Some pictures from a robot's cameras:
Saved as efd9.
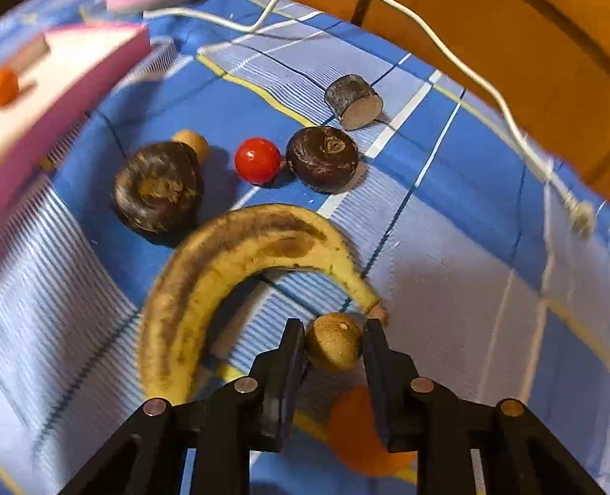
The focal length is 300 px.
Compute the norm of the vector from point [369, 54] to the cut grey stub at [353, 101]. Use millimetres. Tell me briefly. About 146 mm.
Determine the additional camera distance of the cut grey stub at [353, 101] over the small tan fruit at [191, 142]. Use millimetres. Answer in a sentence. The gap is 35 mm.
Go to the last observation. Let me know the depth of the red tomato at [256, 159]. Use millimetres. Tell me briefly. Around 157 mm.
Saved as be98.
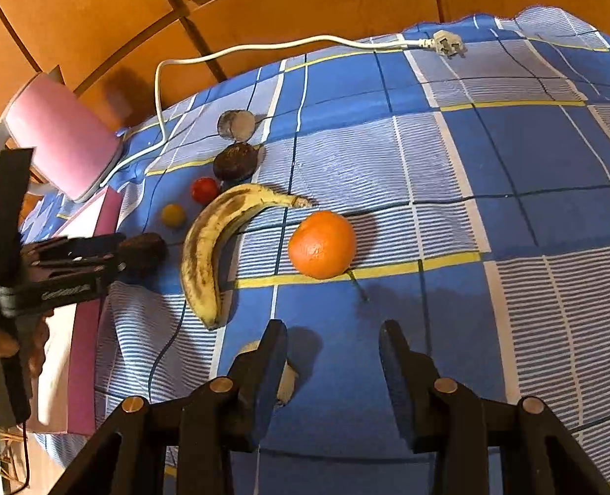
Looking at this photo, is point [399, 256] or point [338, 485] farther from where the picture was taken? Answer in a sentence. I think point [399, 256].
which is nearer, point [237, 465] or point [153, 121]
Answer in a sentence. Point [237, 465] is nearer.
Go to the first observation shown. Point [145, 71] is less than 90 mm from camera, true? No.
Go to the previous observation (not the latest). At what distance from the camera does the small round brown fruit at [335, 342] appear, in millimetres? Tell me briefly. 109 mm or so.
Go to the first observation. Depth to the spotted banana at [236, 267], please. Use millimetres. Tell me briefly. Maybe 123 mm.
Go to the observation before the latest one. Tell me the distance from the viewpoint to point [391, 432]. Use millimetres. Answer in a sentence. That's 62 mm.
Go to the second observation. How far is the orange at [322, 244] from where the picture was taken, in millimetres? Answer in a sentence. The depth is 167 mm.
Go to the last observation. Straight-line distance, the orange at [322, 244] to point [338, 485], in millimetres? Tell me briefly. Looks like 132 mm.
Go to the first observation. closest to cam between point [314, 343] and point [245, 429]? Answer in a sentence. Pretty sure it's point [245, 429].
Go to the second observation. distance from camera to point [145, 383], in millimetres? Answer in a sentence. I'd say 160 mm.
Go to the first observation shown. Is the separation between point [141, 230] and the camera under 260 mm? Yes.
